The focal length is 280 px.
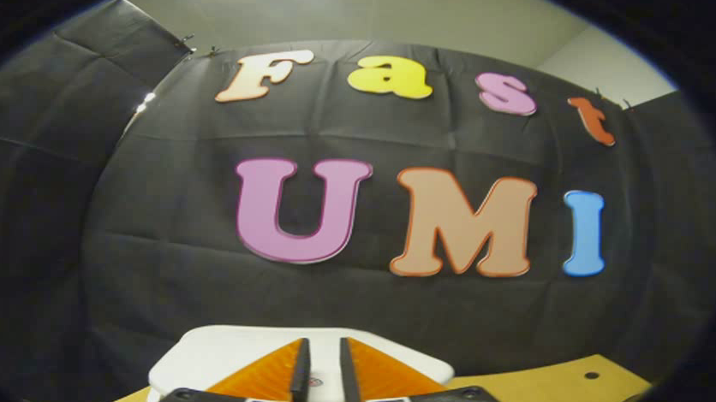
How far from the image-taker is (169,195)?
55.7cm

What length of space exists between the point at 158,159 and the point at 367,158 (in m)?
0.555

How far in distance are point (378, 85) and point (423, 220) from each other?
0.423 m

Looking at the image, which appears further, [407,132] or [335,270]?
[407,132]

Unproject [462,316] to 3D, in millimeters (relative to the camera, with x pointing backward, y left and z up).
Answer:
(-528, -245, -287)

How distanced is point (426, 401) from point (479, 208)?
0.570 metres

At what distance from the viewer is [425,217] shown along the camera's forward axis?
1.860ft

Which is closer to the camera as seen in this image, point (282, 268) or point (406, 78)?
point (282, 268)

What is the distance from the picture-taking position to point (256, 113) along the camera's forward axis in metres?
0.645

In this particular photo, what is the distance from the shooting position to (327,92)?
66.6 centimetres

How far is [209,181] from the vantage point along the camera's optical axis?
58.2cm

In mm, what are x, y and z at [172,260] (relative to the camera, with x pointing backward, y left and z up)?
(-514, 437, -150)

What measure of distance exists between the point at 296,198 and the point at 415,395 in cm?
54.1

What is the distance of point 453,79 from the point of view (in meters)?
0.692

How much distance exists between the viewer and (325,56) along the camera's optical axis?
0.716 m

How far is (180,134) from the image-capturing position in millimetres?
614

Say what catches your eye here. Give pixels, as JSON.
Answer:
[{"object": "bin lid", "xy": [205, 357]}]
